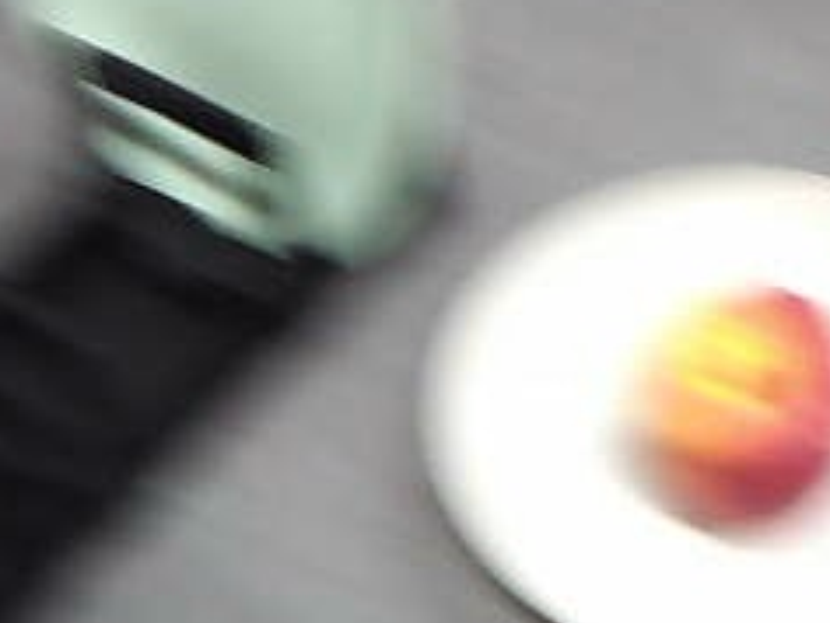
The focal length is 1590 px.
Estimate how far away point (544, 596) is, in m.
0.49
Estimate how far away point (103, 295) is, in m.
0.60
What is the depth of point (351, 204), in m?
0.55
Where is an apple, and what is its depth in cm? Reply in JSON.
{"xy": [751, 397], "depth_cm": 46.0}
